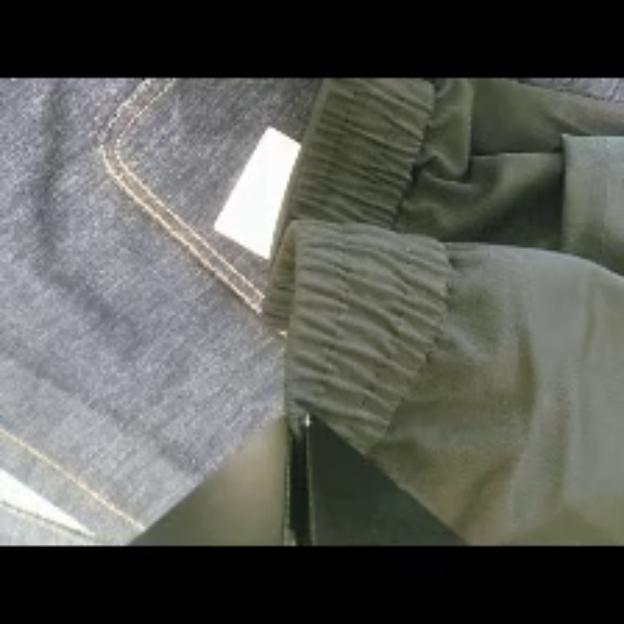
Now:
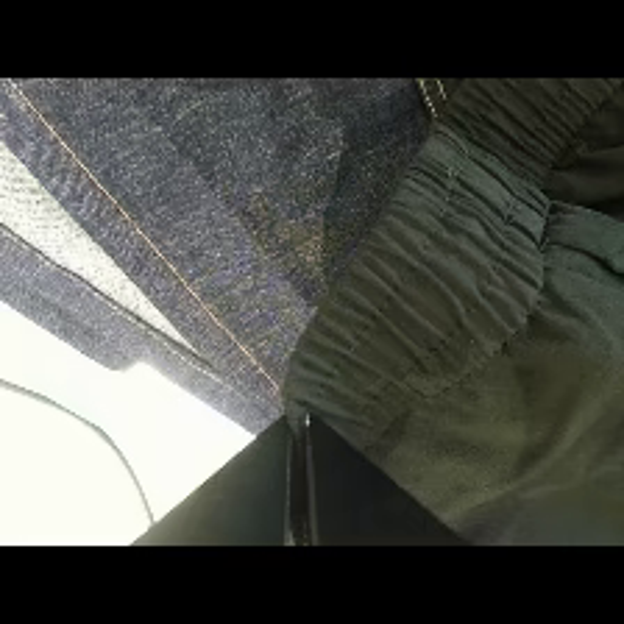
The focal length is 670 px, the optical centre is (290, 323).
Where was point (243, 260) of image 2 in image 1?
[118, 450]
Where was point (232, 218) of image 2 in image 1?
[98, 418]
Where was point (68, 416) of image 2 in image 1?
out of view
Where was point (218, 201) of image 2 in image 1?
[82, 407]
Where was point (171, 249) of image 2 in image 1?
[51, 453]
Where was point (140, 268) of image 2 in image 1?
[29, 474]
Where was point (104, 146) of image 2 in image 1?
out of view
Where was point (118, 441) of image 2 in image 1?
out of view
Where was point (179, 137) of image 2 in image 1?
[34, 364]
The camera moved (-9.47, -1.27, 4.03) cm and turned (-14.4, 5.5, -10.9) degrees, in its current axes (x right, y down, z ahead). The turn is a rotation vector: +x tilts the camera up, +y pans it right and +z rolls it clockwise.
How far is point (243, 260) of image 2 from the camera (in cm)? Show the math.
In image 1: (118, 450)
Lens distortion: small
With the camera's turn undone = (118, 450) rotated by (14.4, -5.5, 10.9) degrees = (44, 241)
Parallax in x = 44 − 243 = -199 px
Pixels from centre = 44 − 290 = -246 px
Depth = (focal length × move right − pixels from centre × move ahead) ÷ parallax = (670 × (-9.47) − (-246) × 4.03) ÷ (-199) = (-6344.9 − (-991.38)) ÷ (-199) = -5353.52 ÷ (-199) = 26.9 cm
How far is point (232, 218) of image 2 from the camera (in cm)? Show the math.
In image 1: (98, 418)
Lens distortion: small
With the camera's turn undone = (98, 418) rotated by (14.4, -5.5, 10.9) degrees = (27, 204)
Parallax in x = 27 − 232 = -205 px
Pixels from centre = 27 − 290 = -263 px
Depth = (focal length × move right − pixels from centre × move ahead) ÷ parallax = (670 × (-9.47) − (-263) × 4.03) ÷ (-205) = (-6344.9 − (-1059.89)) ÷ (-205) = -5285.01 ÷ (-205) = 25.8 cm
